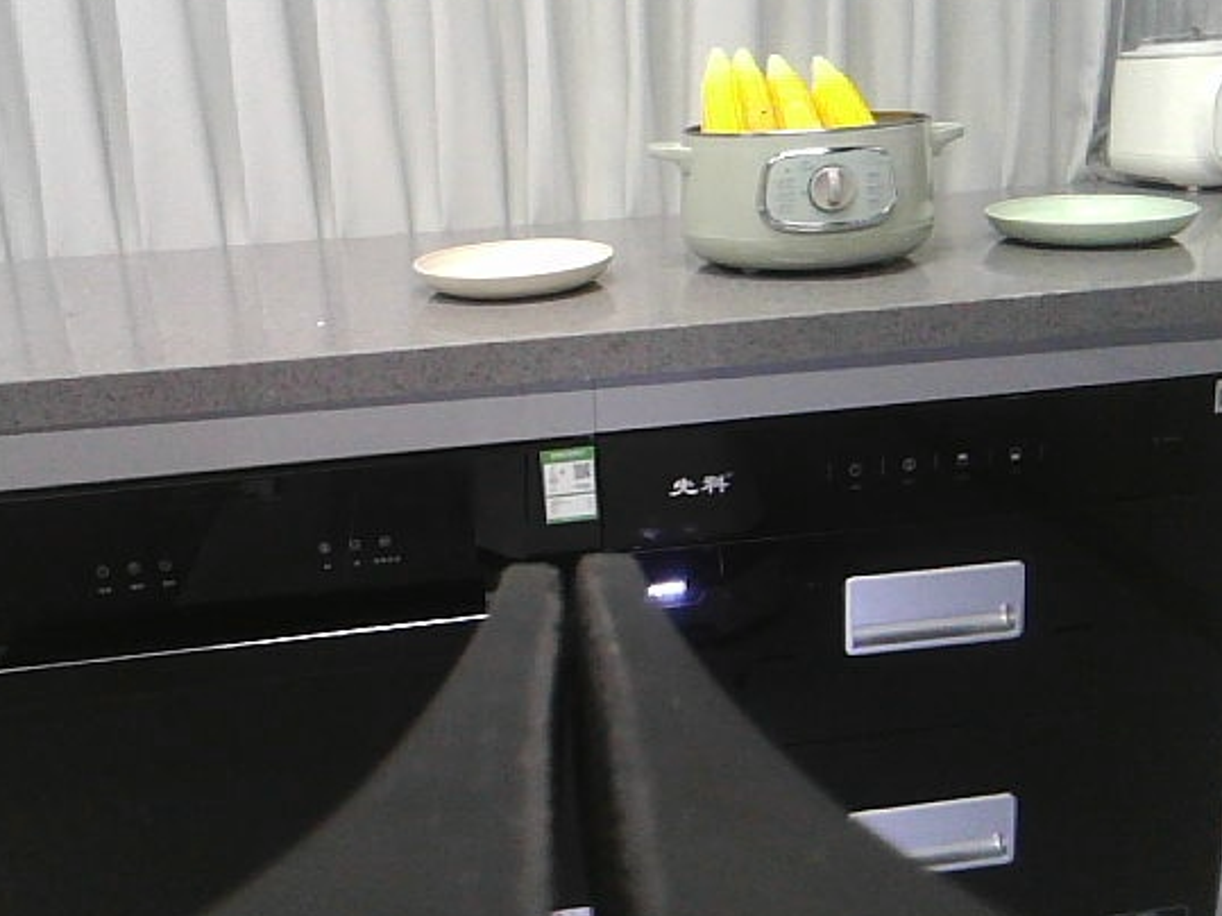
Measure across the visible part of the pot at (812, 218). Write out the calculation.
Physical size ≈ 12.0 cm
Opposite edges: (805, 132), (816, 267)
Apparent size = sqrt((816 - 805)^2 + (267 - 132)^2) = 135 px
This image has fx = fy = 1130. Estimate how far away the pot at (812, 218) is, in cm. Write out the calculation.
Distance from the camera = focal length * physical size / apparent size = 1130 * 12.0 / 135 = 100.4 cm
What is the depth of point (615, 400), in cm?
92.0
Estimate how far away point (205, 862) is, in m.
0.98
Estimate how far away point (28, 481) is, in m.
0.88
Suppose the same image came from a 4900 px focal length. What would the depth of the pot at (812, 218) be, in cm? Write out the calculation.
Distance from the camera = focal length * physical size / apparent size = 4900 * 12.0 / 135 = 435.6 cm
